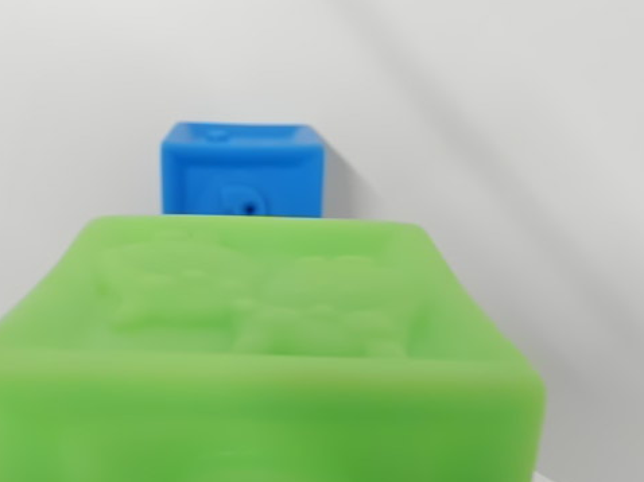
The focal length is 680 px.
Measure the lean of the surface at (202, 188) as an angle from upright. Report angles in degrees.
85
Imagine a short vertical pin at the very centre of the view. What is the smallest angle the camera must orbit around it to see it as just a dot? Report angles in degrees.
17
